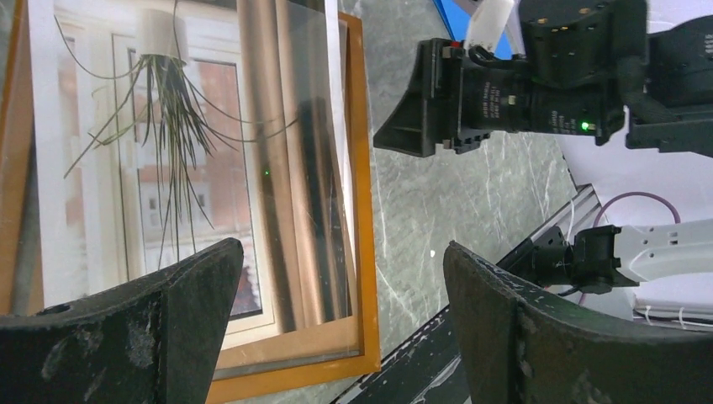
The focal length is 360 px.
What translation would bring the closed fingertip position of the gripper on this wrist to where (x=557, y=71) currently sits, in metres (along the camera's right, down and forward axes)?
(0.147, -0.110, 0.101)

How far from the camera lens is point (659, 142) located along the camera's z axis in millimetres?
247

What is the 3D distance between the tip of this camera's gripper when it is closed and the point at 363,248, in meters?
0.288

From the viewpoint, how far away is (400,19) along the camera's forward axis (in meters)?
0.559

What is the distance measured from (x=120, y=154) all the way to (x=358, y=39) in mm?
311

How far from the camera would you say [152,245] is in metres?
0.325

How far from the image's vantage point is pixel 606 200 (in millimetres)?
770

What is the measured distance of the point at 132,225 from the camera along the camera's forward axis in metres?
0.320

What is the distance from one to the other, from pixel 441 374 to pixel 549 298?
431 mm

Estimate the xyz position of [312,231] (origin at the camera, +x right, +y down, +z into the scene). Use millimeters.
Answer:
(-49, 31, 409)

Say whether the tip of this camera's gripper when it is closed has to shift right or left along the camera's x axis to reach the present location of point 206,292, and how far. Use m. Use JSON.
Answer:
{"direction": "left", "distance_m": 0.041}

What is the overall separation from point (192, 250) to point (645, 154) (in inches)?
31.31

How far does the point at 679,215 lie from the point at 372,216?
2.077 feet

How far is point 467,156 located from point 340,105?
23.5cm

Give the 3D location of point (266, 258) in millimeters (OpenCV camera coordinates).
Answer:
(-93, 56, 376)

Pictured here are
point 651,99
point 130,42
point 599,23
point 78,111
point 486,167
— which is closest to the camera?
point 599,23

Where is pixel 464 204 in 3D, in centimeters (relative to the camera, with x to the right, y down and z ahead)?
(16.7, 0.1, 55.6)

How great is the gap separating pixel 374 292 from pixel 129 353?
370mm

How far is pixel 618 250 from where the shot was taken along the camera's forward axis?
18.98 inches

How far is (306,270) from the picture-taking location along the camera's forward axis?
1.303 feet

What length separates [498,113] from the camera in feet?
1.009

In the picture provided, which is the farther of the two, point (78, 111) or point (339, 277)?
point (339, 277)

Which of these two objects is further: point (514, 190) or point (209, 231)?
point (514, 190)

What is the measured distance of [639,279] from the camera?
470 mm

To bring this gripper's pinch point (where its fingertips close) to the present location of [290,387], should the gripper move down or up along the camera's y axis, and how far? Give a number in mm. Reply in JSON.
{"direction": "down", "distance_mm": 161}

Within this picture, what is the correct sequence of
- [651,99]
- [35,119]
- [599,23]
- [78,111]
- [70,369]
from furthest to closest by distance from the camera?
1. [78,111]
2. [35,119]
3. [651,99]
4. [599,23]
5. [70,369]
